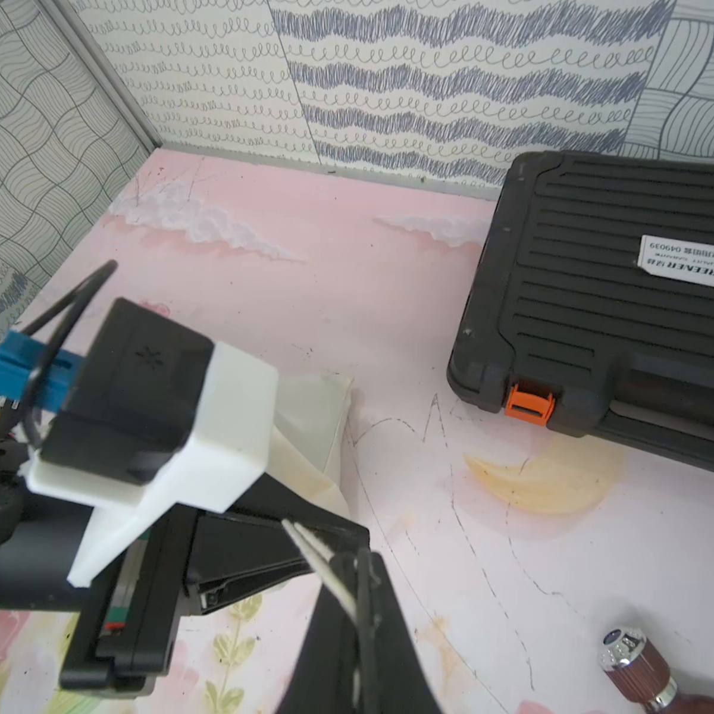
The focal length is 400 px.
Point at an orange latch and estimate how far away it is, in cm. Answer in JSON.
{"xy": [533, 407], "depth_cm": 34.5}
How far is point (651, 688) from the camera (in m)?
0.27
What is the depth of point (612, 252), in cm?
36.7
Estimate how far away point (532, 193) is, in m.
0.41
